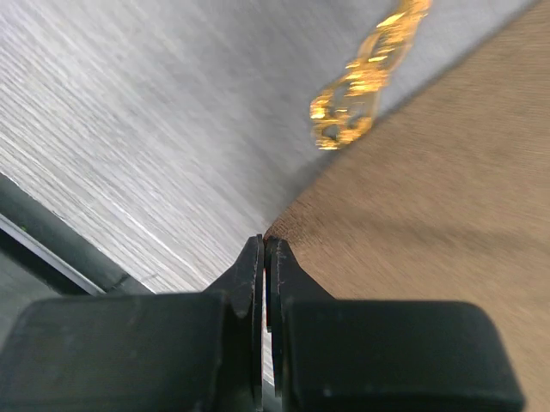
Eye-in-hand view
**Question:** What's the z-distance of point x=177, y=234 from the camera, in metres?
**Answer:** 0.175m

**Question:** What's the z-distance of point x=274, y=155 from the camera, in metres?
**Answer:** 0.156m

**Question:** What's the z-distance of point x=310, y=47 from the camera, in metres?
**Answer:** 0.136m

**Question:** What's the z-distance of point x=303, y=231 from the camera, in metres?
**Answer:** 0.169m

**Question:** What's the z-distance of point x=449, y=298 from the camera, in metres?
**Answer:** 0.189m

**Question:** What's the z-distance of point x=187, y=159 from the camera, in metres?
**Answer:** 0.157m

